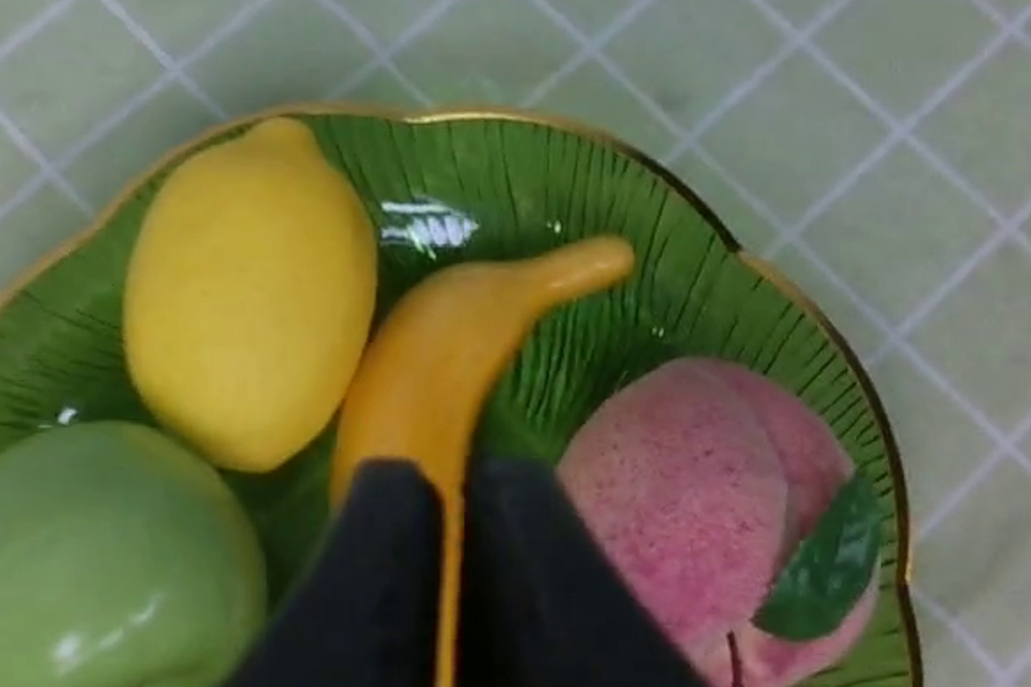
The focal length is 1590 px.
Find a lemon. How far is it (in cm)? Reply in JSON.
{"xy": [248, 290], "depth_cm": 36.8}
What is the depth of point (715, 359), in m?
0.399
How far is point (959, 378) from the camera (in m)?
0.437
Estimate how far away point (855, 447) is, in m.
0.392
